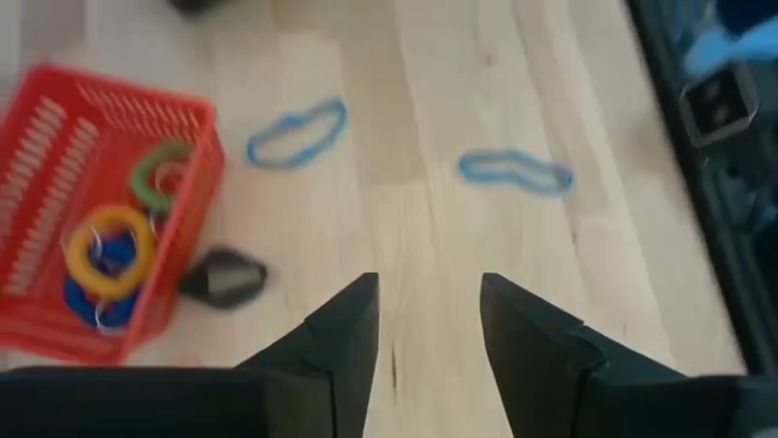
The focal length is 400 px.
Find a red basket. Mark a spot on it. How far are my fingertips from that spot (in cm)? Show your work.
Where the fingertips would meet: pixel (429, 291), depth ~ 11.0 cm
Red basket: pixel (88, 121), depth ~ 26.2 cm
Ahead = object depth - fingertip depth = 26.2 - 11.0 = 15.2 cm
Right of the fingertips ~ -21.5 cm
Down from the fingertips ~ -8.7 cm
Distance = sqrt(ahead**2 + right**2 + down**2) = sqrt(15.2**2 + (-21.5)**2 + (-8.7)**2) = 27.7 cm
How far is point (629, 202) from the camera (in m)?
0.28
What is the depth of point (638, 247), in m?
0.28
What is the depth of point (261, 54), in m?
0.30
